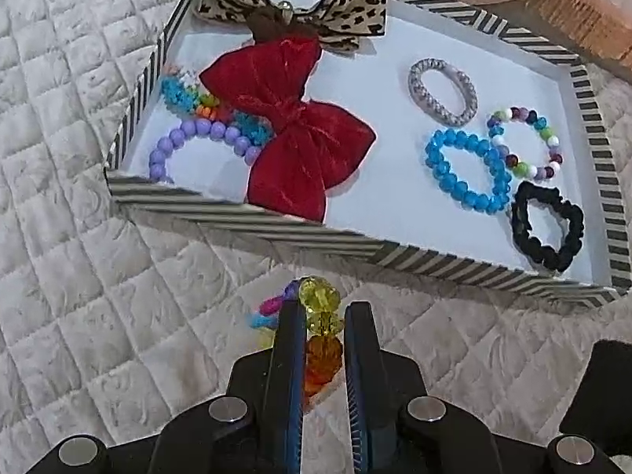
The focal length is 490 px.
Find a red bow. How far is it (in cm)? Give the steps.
Position in the image: (295, 125)
Edge pixels: (250, 45), (326, 197)
Apparent size = √((326 − 250)² + (197 − 45)²) = 170 px
Actual size ≈ 9.8 cm
Depth = focal length × actual size / apparent size = 490 × 9.8 / 170 = 28.2 cm
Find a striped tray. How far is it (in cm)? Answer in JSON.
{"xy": [367, 255], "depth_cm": 26.0}
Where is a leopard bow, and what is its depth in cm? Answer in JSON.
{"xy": [327, 4], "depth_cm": 31.6}
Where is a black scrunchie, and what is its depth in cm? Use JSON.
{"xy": [546, 227], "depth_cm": 32.0}
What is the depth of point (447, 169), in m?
0.307
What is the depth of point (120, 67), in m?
0.296
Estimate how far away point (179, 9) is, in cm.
28.5
